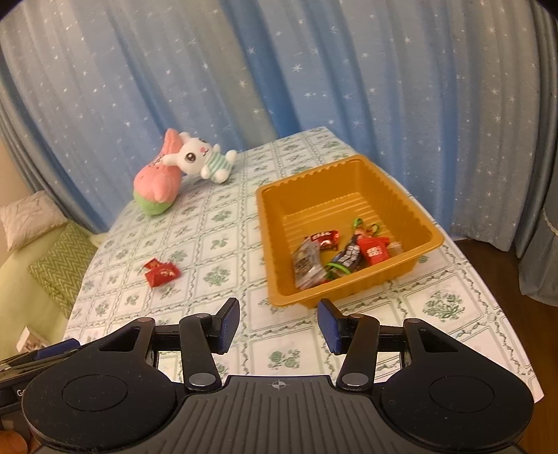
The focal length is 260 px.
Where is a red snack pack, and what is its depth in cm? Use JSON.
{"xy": [328, 240], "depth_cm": 38.7}
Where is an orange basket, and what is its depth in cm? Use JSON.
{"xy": [324, 197], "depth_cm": 47.7}
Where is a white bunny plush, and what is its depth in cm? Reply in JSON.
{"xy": [196, 156], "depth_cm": 63.7}
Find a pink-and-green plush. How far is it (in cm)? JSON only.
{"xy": [157, 182], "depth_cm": 61.4}
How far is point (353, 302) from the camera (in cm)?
31.1
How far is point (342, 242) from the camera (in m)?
0.394
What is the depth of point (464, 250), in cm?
110.6
